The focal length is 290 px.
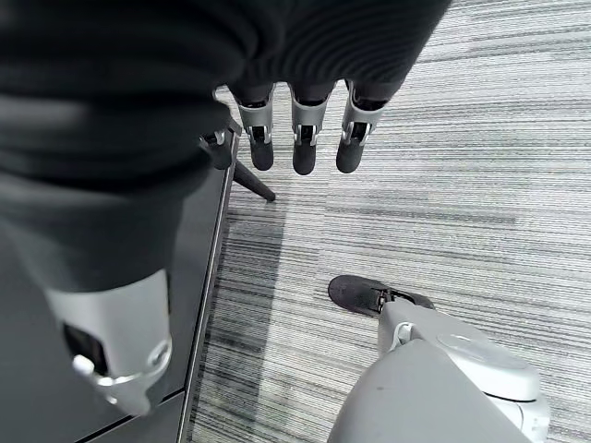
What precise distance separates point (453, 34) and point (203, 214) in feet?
1.970

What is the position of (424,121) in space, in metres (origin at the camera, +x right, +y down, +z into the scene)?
(0.279, -0.220, 0.572)

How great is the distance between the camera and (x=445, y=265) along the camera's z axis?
525mm

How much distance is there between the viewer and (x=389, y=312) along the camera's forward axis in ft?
1.048

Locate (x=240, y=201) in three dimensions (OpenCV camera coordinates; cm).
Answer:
(-9.7, -7.8, 69.7)

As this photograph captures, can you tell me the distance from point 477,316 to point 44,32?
60.9 cm

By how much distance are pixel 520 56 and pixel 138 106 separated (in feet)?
2.396

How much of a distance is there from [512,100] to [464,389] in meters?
0.601

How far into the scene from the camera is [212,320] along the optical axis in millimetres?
673

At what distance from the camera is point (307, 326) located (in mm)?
592

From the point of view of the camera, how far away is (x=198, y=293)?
408 mm

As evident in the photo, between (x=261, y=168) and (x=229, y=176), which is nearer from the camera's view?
(x=261, y=168)

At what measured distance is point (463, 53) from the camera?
562mm

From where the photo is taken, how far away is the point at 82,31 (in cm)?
4.3

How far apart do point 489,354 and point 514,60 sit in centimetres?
58.2

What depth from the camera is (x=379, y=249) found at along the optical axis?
56.6 cm

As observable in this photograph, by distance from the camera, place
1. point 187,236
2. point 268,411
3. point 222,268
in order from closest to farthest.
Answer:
1. point 187,236
2. point 268,411
3. point 222,268

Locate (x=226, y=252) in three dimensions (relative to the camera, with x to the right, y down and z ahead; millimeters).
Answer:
(-129, 43, 689)

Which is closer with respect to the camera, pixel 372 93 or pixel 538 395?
pixel 372 93

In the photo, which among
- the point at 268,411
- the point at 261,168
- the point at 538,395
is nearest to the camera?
the point at 261,168

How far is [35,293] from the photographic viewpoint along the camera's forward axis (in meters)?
0.229

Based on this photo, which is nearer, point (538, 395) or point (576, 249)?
point (538, 395)

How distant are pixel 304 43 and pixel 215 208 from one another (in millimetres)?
369
